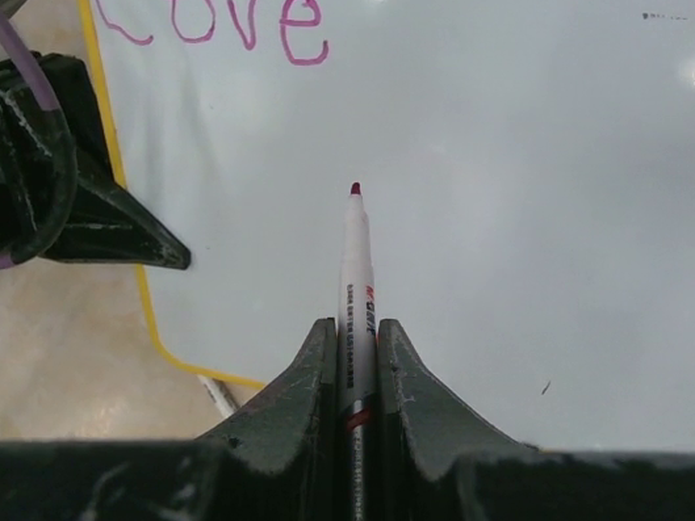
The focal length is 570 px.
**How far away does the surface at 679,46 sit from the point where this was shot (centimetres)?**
roughly 20.3 centimetres

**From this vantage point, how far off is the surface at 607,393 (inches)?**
roughly 11.7 inches

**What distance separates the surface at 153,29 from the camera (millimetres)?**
roughly 260 millimetres

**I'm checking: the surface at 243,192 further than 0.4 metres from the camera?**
no

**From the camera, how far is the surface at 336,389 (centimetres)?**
roughly 9.2 centimetres

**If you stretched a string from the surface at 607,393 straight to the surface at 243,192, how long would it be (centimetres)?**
roughly 22.0 centimetres

